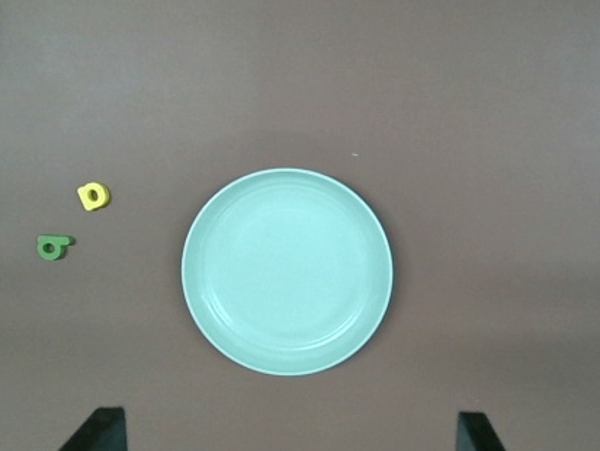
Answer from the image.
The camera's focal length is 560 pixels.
(1) How wide is the blue plate at (286, 259) from the gripper's point of view, in centimeters?
Solution: I'd estimate 19.9 centimetres.
(2) I'd like the distance from the camera to the blue plate at (286, 259). [centimeters]
Solution: I'd estimate 54.6 centimetres.
